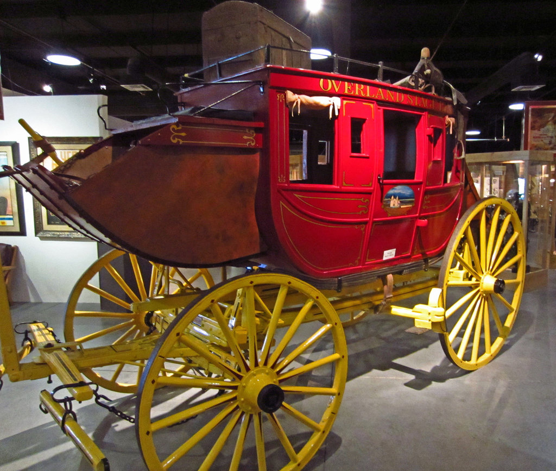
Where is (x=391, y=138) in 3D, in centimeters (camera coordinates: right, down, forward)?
(89, -76, 332)

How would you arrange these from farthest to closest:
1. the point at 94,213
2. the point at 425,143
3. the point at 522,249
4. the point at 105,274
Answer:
the point at 105,274, the point at 522,249, the point at 425,143, the point at 94,213

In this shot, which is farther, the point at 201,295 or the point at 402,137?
the point at 402,137

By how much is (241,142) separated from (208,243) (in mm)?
504

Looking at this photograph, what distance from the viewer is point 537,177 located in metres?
5.45

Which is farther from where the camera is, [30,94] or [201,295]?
[30,94]

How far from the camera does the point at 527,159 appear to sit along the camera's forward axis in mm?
4789

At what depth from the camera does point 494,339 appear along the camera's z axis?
3801 mm

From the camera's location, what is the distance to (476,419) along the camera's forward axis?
2.56m

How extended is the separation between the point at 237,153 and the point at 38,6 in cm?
464

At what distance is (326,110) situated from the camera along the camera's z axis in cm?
232

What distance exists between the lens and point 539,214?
570cm

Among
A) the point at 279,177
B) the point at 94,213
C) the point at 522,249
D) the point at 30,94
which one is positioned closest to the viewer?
the point at 94,213

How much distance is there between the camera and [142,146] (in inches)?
68.0

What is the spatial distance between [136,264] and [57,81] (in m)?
6.83

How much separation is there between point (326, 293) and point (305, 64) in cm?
149

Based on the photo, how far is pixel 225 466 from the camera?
2.16 meters

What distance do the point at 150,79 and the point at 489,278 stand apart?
5728 mm

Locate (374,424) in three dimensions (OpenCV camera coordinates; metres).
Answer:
(0.58, 1.13, 2.52)

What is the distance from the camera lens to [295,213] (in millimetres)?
2172

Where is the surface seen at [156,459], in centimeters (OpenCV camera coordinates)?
(-47, 86, 162)

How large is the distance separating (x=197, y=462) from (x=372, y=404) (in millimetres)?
1167

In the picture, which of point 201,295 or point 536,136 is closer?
point 201,295
